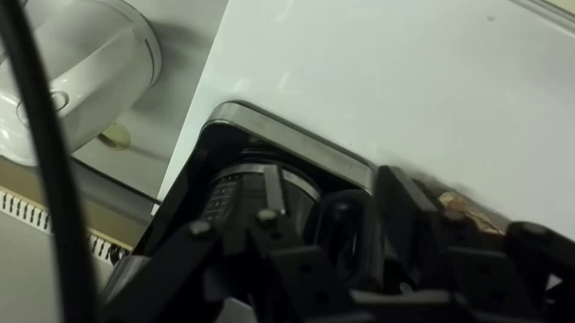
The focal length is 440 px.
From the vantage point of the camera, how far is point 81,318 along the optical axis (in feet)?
0.253

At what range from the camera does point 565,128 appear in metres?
0.376

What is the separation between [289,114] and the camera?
0.444 metres

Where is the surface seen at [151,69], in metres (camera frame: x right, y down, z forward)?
(-0.200, -0.135, 0.630)

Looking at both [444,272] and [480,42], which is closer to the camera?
[444,272]

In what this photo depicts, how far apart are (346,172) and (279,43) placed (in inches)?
5.80

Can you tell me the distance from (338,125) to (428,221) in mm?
306

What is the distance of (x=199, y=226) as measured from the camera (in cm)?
11.7

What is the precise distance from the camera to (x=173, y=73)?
668 millimetres

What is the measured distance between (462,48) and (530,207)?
17.9cm

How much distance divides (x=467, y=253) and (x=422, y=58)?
0.944ft

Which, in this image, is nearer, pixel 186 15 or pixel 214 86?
pixel 214 86

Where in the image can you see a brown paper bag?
(467, 210)

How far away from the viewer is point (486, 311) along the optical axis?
89mm

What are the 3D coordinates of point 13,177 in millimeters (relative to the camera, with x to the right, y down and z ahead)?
(-450, 26, 693)

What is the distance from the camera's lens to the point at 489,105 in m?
0.379

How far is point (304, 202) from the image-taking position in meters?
0.418

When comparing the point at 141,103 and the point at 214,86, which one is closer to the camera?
the point at 214,86
